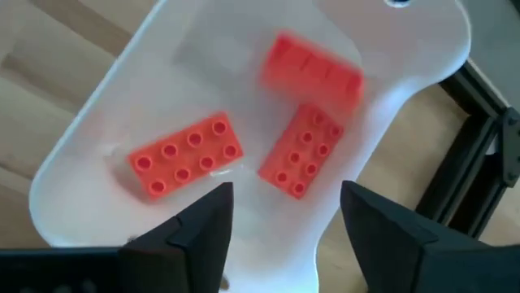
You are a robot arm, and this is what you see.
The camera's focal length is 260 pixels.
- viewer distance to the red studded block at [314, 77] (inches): 7.9
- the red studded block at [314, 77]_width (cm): 4.0
